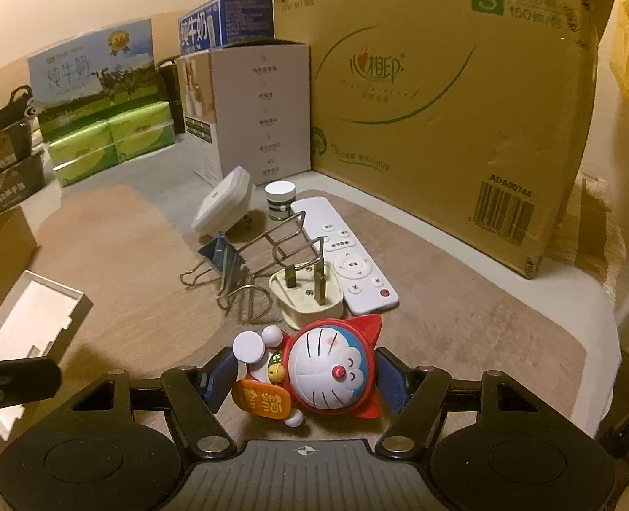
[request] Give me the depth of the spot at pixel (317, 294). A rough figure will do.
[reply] 20 cm
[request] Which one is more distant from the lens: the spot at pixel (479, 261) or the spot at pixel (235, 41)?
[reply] the spot at pixel (235, 41)
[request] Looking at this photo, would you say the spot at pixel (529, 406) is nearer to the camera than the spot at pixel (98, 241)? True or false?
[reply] true
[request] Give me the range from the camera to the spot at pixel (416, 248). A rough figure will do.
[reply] 29 cm
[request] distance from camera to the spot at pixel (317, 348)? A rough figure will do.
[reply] 12 cm
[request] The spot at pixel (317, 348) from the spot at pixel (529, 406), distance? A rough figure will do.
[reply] 8 cm
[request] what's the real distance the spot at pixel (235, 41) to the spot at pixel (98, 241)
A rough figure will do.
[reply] 34 cm
